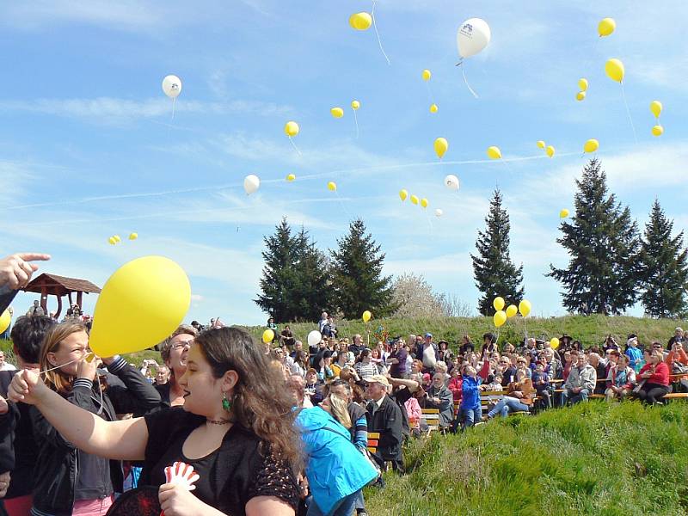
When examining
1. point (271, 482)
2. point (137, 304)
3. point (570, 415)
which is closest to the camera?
point (271, 482)

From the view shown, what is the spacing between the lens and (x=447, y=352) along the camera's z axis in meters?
19.9

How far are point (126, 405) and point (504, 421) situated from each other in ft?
29.8

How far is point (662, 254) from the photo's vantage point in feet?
154

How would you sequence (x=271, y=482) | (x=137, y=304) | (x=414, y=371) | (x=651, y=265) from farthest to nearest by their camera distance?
1. (x=651, y=265)
2. (x=414, y=371)
3. (x=137, y=304)
4. (x=271, y=482)

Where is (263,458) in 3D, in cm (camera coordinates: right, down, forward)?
(-27, 68, 234)

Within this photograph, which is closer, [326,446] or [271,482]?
[271,482]

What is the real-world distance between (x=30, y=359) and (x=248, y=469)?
7.22 ft

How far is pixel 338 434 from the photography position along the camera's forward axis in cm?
473

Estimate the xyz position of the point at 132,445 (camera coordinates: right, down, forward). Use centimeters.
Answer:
(-77, 68, 250)

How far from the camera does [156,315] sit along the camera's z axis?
2734mm

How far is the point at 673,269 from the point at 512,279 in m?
10.9

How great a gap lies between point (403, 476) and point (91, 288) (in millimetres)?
21306

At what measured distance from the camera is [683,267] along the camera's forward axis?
47.0m

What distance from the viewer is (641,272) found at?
4725cm

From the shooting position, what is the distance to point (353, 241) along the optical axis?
45500 mm

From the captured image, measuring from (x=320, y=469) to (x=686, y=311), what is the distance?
48.0 m

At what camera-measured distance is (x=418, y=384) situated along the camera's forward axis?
11.6 meters

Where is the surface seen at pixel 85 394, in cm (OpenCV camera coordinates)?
(-127, 67, 339)

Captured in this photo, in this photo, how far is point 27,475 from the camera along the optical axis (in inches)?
146

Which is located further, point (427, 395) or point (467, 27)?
point (427, 395)

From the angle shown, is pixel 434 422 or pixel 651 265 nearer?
pixel 434 422

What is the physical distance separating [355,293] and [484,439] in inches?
1348
